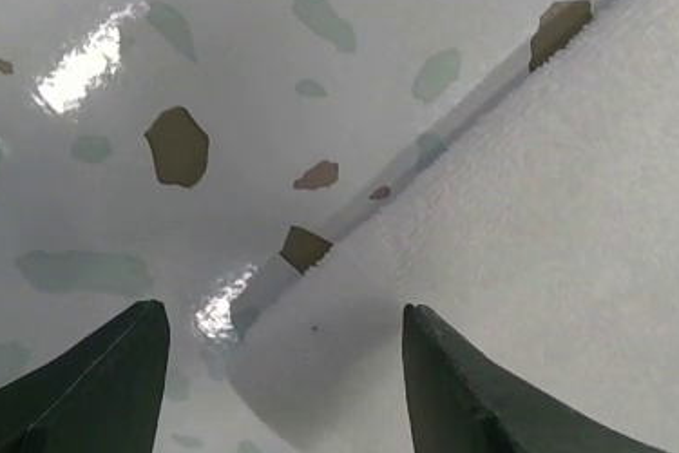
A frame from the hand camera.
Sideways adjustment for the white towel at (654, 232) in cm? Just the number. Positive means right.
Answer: +9.4
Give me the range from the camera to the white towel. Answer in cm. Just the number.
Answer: 18.0
